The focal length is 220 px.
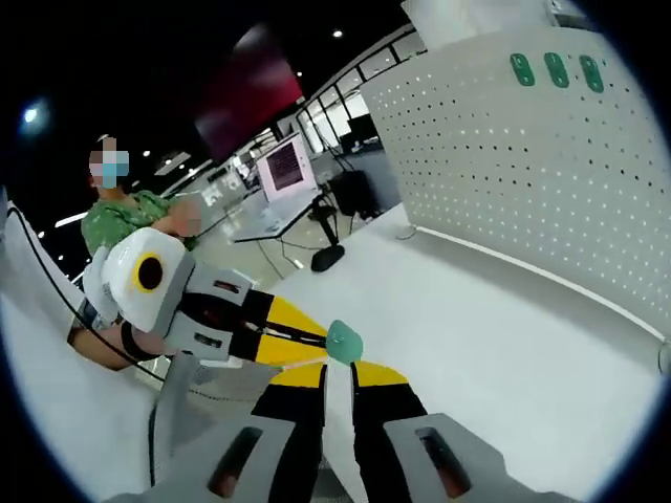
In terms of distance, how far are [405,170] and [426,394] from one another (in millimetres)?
428

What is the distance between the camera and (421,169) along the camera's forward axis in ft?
1.31

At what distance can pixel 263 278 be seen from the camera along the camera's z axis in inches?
111.00

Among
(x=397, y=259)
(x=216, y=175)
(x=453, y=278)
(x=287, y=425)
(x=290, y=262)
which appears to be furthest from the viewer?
(x=216, y=175)

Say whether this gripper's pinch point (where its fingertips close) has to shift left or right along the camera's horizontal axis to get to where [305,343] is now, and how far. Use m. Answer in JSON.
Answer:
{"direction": "left", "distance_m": 0.033}

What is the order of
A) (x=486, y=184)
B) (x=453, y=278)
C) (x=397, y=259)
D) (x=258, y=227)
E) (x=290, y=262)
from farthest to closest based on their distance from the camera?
(x=290, y=262)
(x=258, y=227)
(x=397, y=259)
(x=453, y=278)
(x=486, y=184)

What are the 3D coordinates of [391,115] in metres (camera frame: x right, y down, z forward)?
(0.106, -0.290, 0.370)

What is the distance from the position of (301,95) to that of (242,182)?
5325 millimetres

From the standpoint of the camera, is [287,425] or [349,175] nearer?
[287,425]

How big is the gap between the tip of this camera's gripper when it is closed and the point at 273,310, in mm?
64

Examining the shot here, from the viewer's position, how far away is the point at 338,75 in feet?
12.48

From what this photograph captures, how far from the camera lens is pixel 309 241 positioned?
9.431ft

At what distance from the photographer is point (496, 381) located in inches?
7.35

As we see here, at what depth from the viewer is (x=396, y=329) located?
1.077 ft

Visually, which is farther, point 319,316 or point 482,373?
point 319,316

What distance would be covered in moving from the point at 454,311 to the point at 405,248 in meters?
0.22

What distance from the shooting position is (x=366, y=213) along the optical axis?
8.870 ft

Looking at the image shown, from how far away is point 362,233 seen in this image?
2.117ft

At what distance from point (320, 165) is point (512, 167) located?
16.093 feet

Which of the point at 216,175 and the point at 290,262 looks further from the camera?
the point at 216,175

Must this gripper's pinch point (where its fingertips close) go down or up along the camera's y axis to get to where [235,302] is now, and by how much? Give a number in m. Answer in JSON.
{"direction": "up", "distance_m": 0.024}

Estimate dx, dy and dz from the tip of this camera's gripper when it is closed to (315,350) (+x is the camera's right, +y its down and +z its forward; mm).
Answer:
(-27, 4, 9)

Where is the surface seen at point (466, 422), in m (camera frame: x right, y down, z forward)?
(0.143, 0.184, 0.167)

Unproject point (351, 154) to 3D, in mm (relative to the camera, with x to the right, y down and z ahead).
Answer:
(154, -1268, 2466)

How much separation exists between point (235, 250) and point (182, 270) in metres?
4.14

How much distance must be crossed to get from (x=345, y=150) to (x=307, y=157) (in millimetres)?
2293

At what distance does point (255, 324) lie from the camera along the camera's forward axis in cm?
14.8
